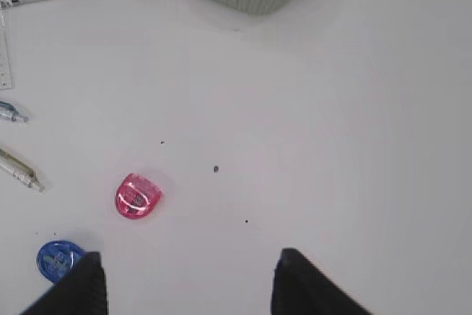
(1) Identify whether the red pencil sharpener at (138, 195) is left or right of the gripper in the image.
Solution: left
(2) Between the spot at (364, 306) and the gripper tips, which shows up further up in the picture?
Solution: the gripper tips
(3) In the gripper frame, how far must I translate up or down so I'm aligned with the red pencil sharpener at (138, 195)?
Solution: down: 11.6 centimetres
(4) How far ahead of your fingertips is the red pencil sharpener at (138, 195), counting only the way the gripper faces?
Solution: 26.1 centimetres
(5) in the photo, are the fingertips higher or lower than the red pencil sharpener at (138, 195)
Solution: lower
